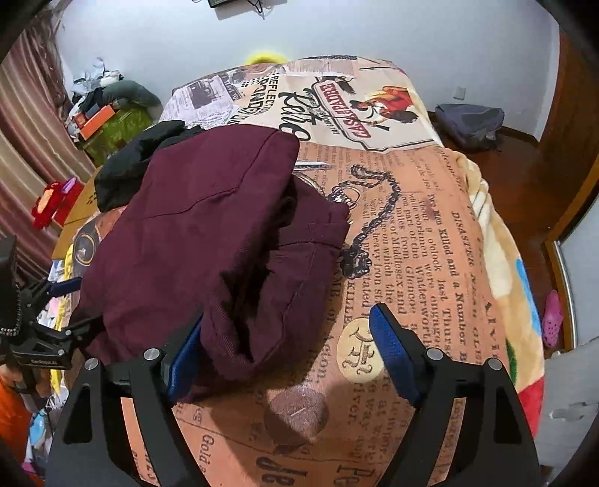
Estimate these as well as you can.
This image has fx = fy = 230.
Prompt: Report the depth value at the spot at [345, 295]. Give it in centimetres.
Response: 15.4 cm

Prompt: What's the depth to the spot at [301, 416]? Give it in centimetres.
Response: 10.6 cm

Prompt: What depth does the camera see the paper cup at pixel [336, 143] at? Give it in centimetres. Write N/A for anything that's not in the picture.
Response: N/A

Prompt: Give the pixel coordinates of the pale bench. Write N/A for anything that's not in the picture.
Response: N/A

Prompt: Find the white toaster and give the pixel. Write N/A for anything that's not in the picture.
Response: N/A

